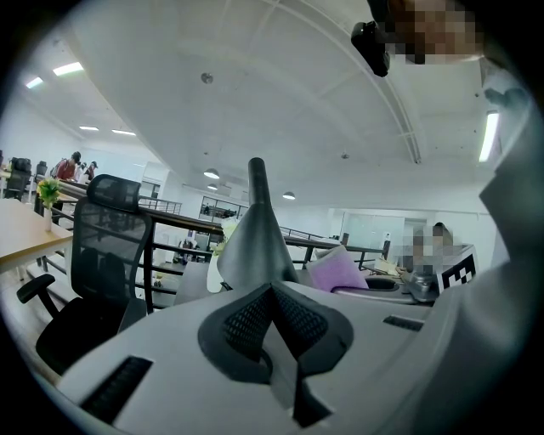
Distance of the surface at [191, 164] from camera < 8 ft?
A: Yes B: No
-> B
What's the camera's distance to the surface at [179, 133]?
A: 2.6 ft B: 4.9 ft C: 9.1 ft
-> C
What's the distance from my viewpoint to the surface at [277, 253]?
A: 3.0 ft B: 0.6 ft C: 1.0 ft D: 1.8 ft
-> B
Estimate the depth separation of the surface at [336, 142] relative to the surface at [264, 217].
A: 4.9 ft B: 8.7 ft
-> B
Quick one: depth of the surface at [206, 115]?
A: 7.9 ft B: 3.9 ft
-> A
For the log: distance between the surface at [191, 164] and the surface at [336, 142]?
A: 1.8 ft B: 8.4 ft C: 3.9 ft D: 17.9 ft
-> D
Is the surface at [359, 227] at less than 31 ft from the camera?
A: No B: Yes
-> B
